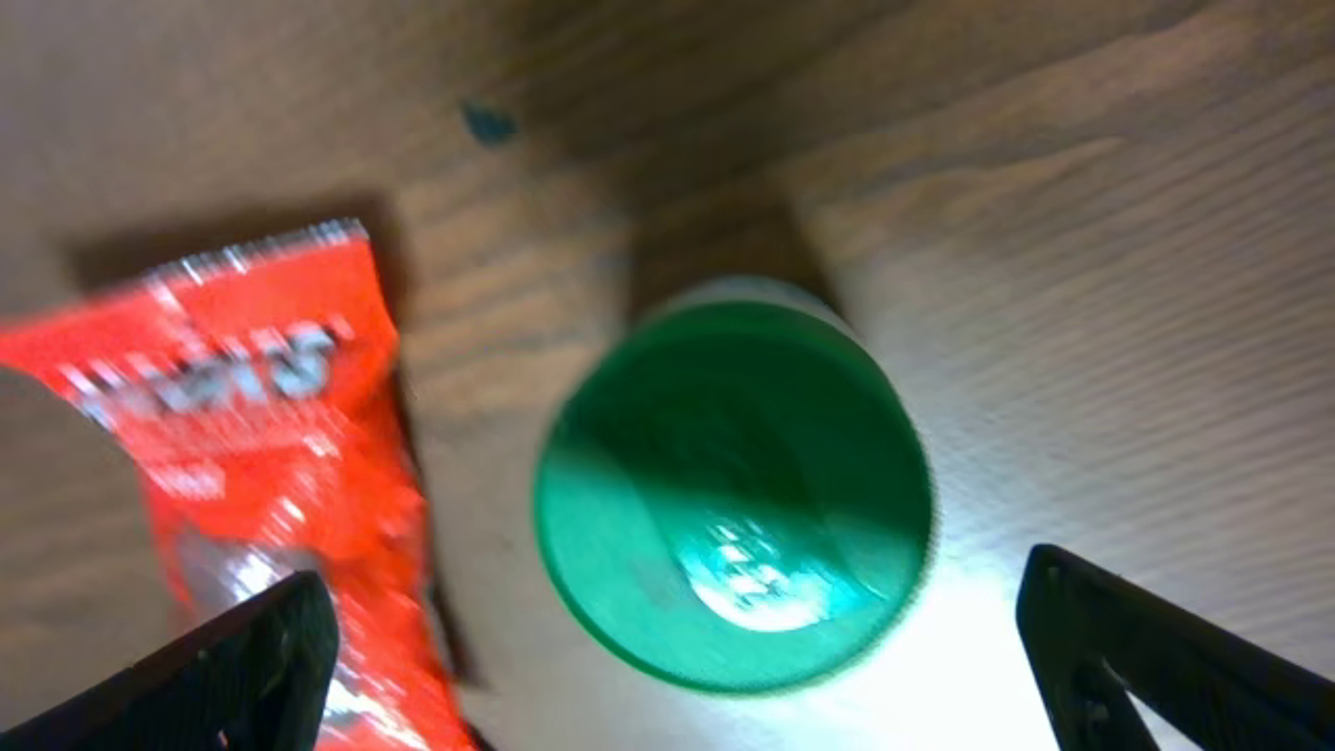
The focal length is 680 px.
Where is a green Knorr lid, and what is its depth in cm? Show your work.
Position in the image: (735, 482)
Endpoints: (600, 639), (875, 365)
Apparent size = √((875 − 600)² + (639 − 365)²) = 388 px
Actual size ≈ 6.1 cm
Depth = focal length × actual size ÷ apparent size = 680 × 6.1 ÷ 388 = 10.7 cm
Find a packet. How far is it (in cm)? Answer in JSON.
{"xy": [224, 361], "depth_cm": 18.2}
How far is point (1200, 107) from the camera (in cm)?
15.9
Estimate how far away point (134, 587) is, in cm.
23.8
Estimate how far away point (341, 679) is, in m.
0.193
